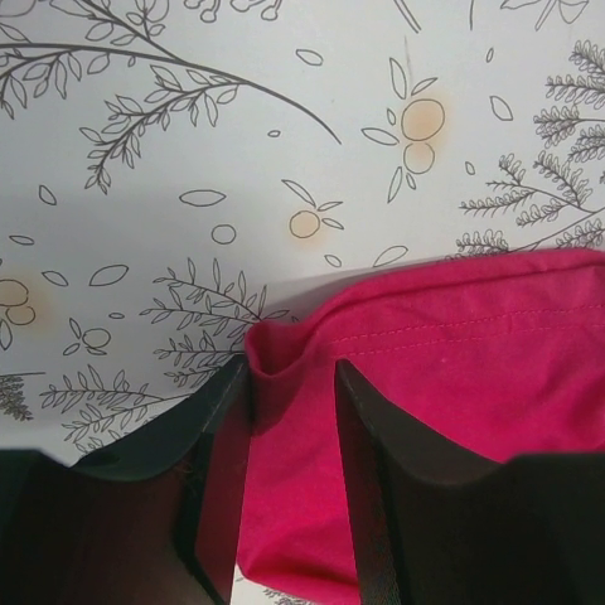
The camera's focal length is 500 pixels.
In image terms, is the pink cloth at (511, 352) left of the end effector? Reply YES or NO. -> NO.
